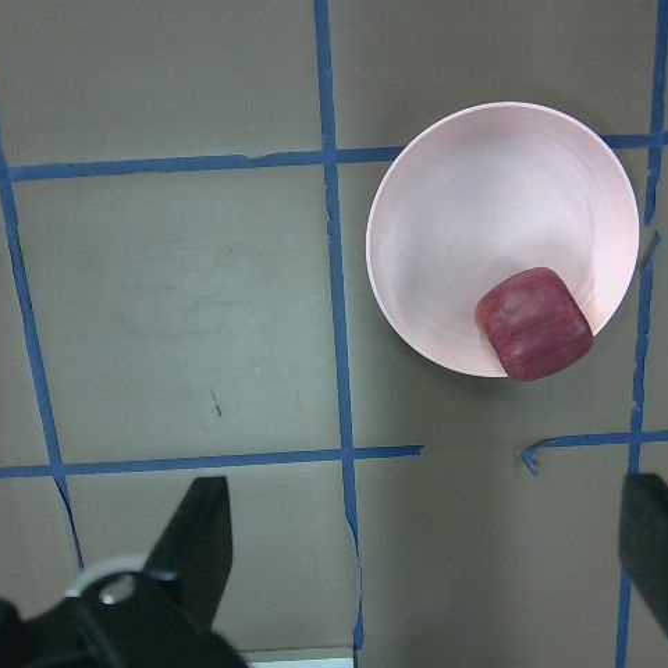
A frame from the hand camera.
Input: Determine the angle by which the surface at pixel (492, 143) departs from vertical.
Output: Around 65°.
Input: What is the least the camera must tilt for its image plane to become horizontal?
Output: Around 16°.
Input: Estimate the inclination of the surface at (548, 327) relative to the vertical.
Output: Around 77°.
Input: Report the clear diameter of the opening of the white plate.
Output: Around 18 centimetres.
